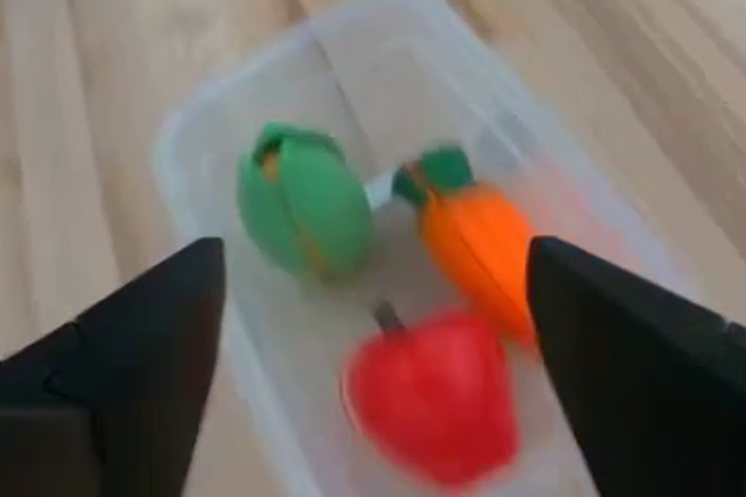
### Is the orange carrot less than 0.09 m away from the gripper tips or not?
nope

